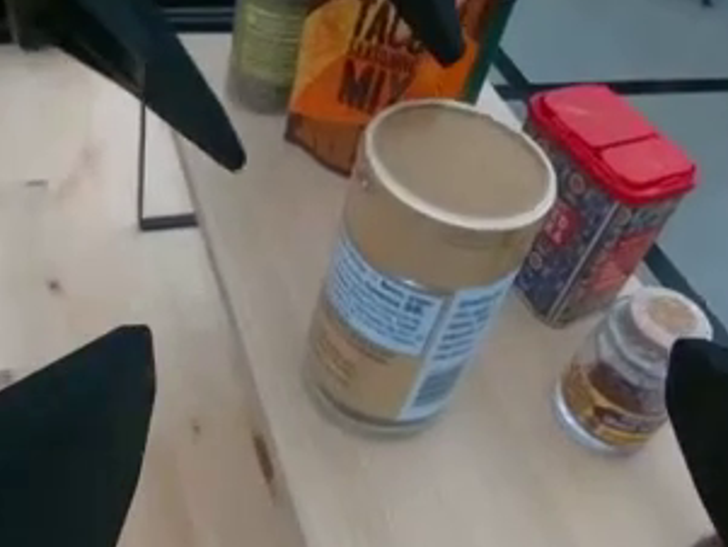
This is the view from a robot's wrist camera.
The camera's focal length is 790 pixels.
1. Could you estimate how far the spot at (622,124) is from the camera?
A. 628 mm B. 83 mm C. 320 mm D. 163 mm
C
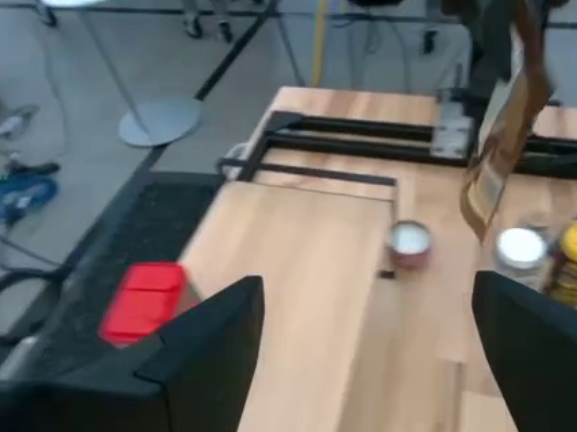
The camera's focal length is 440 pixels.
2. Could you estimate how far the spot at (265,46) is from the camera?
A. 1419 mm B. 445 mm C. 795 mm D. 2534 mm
D
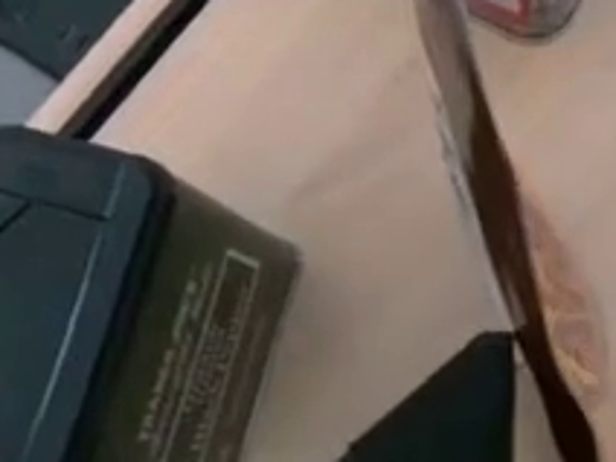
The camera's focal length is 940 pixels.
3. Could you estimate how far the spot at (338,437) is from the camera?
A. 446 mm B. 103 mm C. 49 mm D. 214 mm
D
